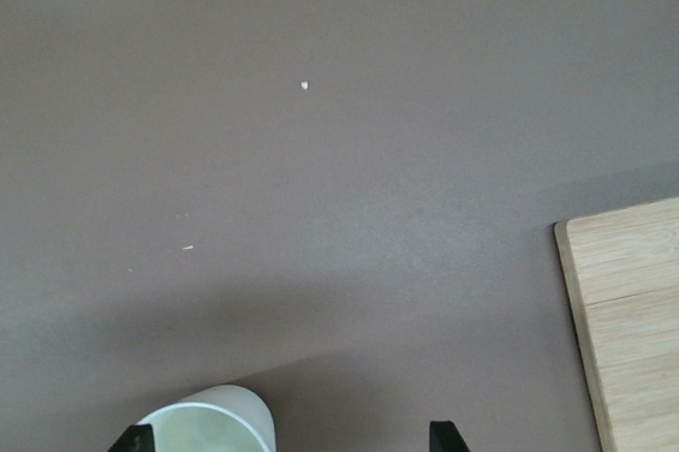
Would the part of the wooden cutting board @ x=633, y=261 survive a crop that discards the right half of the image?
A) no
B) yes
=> A
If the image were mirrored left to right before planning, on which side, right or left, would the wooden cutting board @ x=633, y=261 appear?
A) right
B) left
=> B
